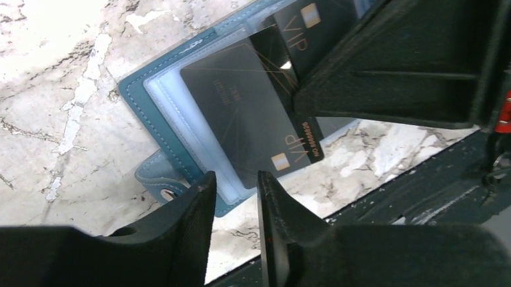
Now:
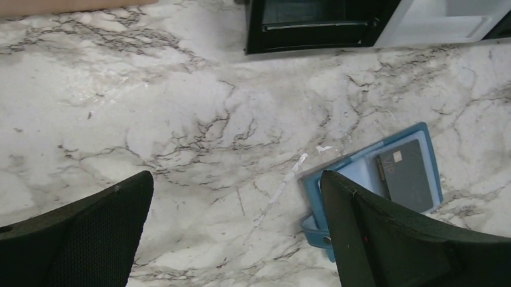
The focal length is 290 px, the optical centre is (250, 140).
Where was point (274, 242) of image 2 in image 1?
[104, 216]
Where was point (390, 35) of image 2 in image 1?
out of view
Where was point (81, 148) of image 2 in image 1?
out of view
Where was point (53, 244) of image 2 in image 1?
on the gripper
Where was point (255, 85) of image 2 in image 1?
out of view
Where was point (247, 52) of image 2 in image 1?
out of view
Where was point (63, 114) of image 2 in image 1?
out of view
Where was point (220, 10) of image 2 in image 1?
out of view
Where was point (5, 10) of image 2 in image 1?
out of view
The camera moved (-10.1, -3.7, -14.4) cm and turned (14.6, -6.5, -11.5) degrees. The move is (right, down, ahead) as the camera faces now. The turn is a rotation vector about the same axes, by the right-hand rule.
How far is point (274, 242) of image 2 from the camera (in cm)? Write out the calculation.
Same point in image 1: (104, 216)
Lens distortion: small
With the camera's turn undone = (104, 216) rotated by (-14.6, 6.5, 11.5) degrees = (112, 265)
Shift in x = 112 - 274 = -162 px
Pixels from centre = 112 - 250 = -138 px
Depth = (focal length × move right - pixels from centre × move ahead) / shift = (290 × (-10.1) - (-138) × (-14.4)) / (-162) = (-2929 - 1987.2) / (-162) = -4916.2 / (-162) = 30.3 cm
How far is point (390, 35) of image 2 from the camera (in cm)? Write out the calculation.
Same point in image 1: out of view, so can't triangulate
Estimated depth ≈ 25.5 cm
